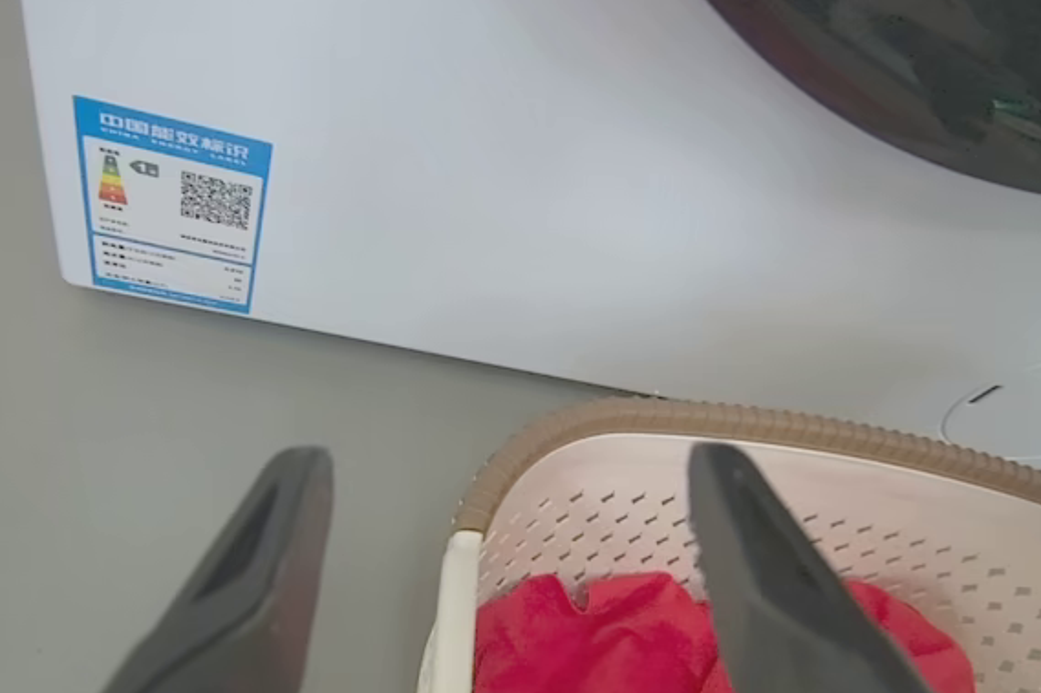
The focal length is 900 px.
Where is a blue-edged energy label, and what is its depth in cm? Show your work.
Location: (171, 202)
Edge pixels: (83, 191), (261, 225)
Size in the image = √((261 − 83)² + (225 − 191)²) = 181 px
Physical size ≈ 7.4 cm
Depth = focal length × physical size ÷ size in the image = 900 × 7.4 ÷ 181 = 36.8 cm
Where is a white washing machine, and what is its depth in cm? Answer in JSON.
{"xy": [454, 75], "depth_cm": 32.9}
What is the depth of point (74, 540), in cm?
37.0
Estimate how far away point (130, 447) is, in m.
0.397
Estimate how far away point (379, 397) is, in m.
0.454
